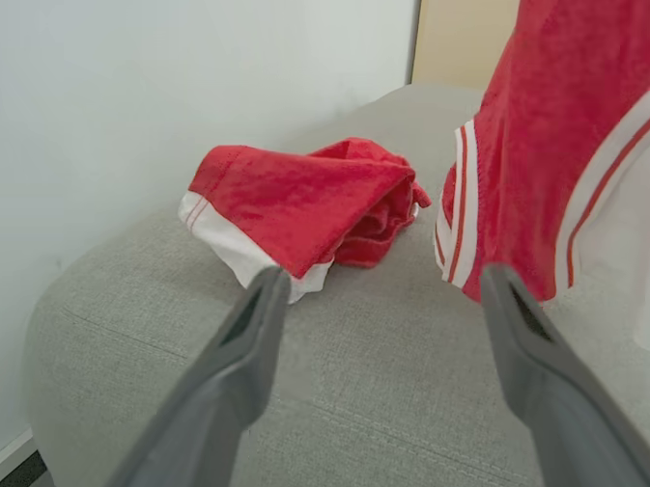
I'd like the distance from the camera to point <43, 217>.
Maybe 53.8 cm.
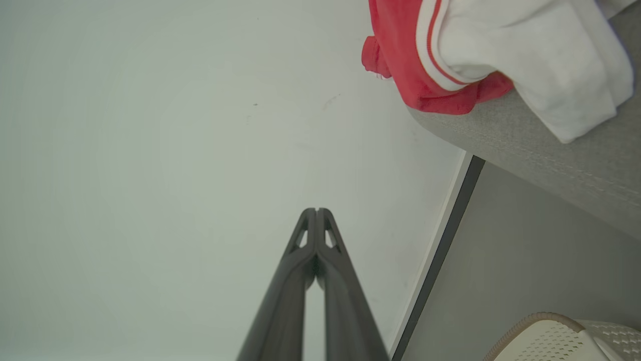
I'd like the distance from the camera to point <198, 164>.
Maybe 58.9 cm.
